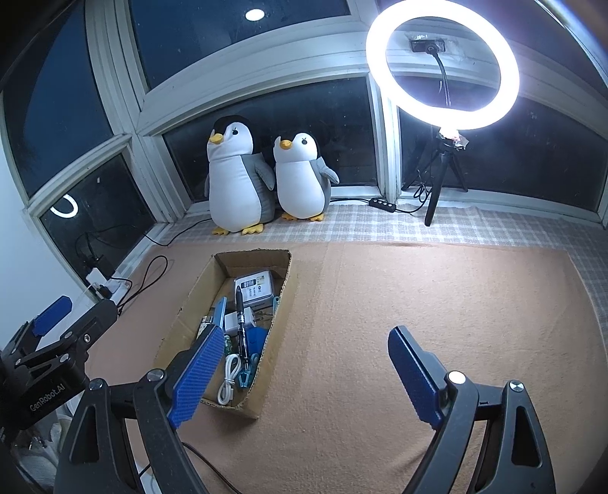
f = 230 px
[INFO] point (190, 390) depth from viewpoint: 0.07 meters.
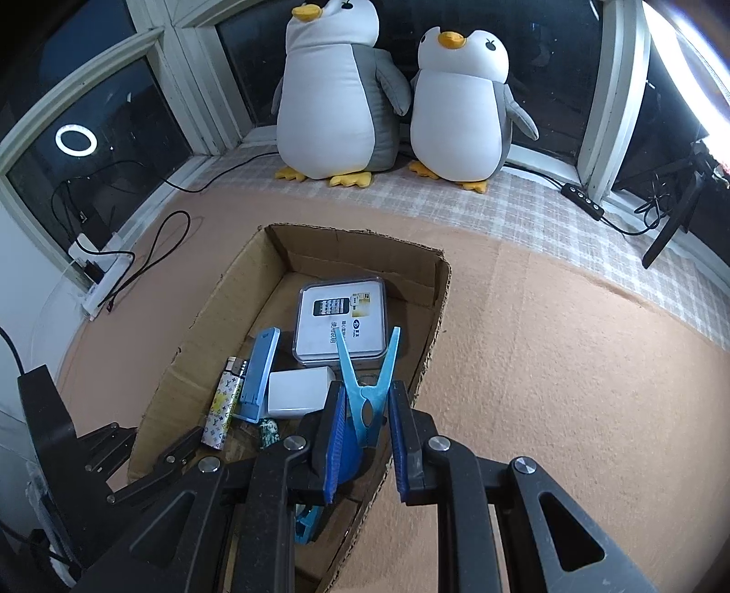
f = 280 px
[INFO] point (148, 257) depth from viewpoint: 0.35 meters.
